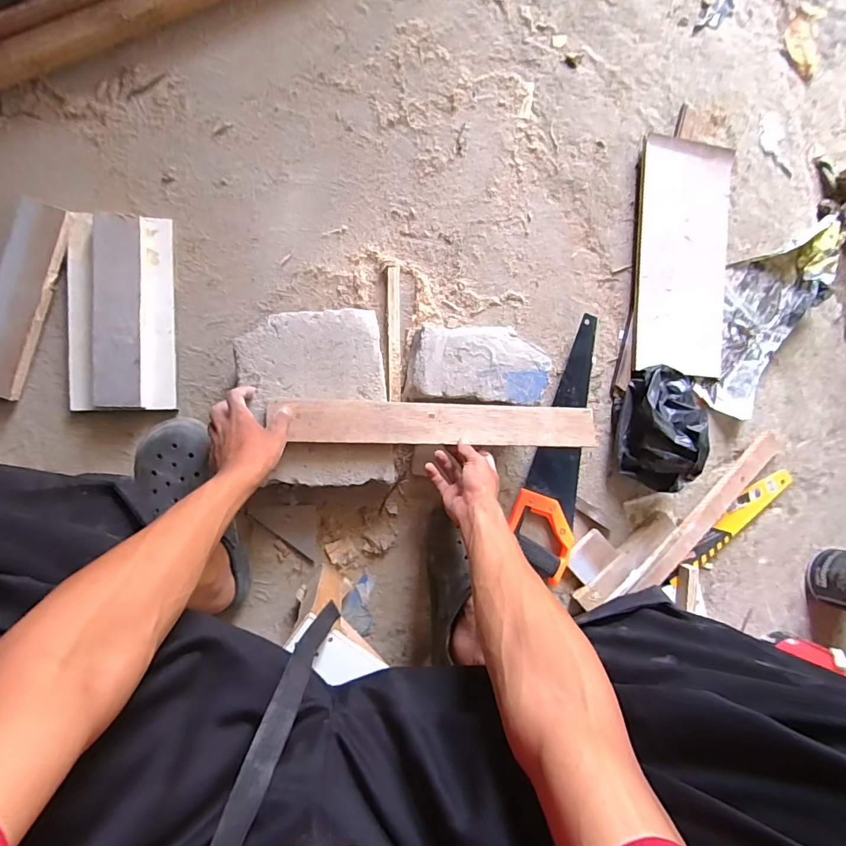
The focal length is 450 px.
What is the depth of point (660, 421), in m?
0.685
